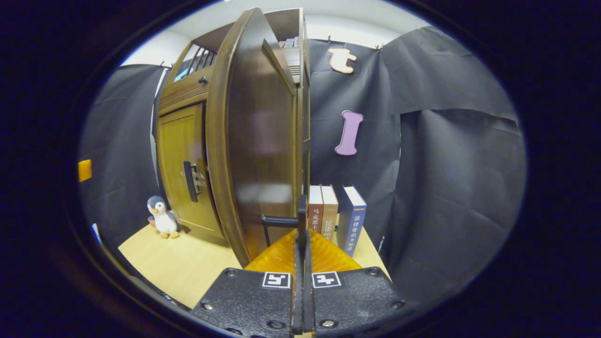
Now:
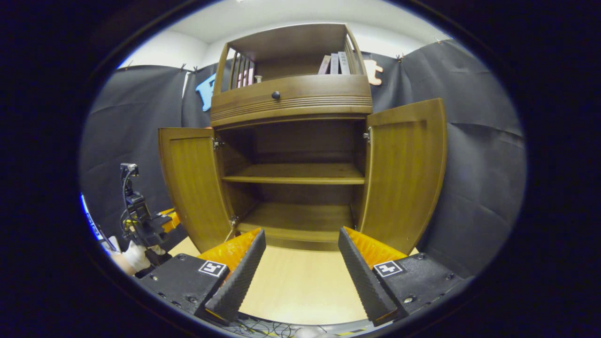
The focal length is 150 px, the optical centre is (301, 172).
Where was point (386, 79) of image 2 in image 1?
[359, 68]
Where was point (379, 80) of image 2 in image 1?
[350, 69]
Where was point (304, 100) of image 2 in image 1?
hidden
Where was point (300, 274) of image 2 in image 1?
hidden
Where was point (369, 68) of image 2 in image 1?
[338, 55]
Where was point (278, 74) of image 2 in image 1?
hidden
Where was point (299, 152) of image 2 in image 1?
hidden
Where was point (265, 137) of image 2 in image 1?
hidden
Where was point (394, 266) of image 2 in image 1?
on the gripper
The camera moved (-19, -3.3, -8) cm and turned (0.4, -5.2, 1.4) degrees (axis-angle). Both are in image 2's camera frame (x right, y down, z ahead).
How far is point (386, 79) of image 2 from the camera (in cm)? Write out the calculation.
Same point in image 1: (359, 68)
Lens distortion: too large to triangulate
Depth by eye: about 78.7 cm
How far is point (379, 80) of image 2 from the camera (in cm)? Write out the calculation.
Same point in image 1: (350, 69)
Lens distortion: too large to triangulate
Depth by eye: about 79.0 cm
